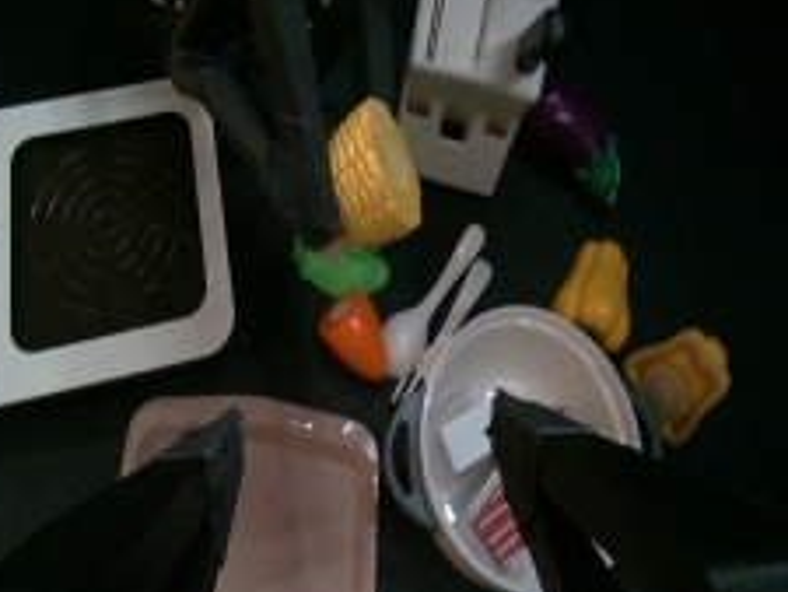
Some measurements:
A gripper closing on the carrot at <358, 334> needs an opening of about three centimetres.
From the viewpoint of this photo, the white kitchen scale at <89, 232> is thirty-three centimetres away.
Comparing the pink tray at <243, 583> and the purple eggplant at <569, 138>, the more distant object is the purple eggplant.
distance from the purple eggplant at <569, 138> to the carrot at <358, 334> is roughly eighteen centimetres
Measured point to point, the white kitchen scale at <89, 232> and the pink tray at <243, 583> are eighteen centimetres apart.
